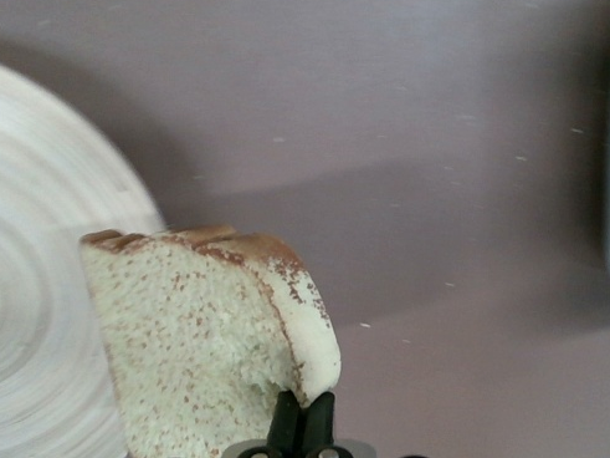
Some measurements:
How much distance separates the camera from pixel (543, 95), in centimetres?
33.4
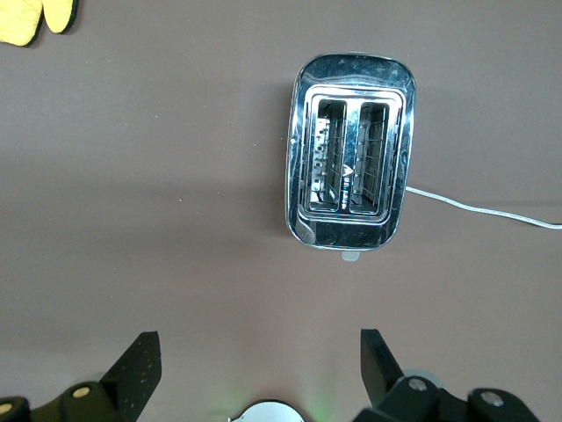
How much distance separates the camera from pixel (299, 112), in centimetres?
41.8
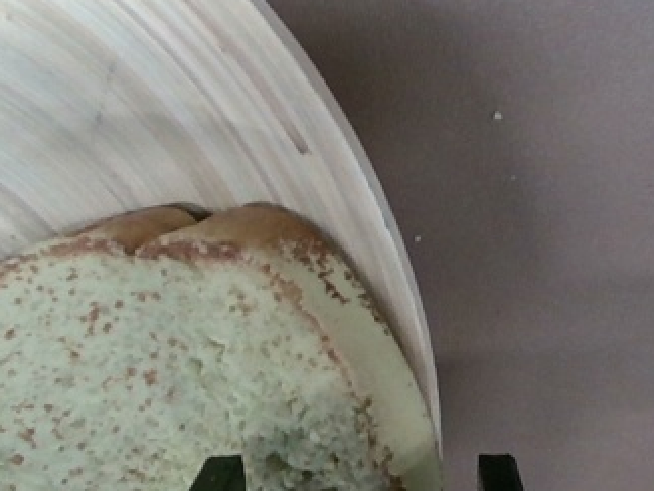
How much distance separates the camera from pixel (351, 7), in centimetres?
17.6
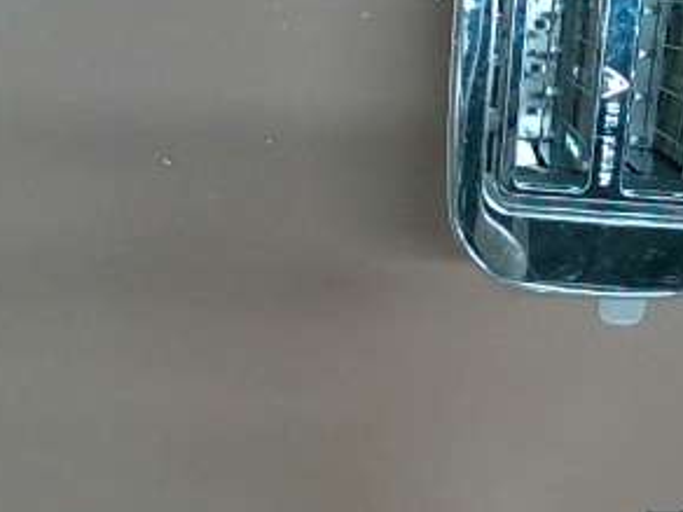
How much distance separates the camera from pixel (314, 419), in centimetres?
68.3
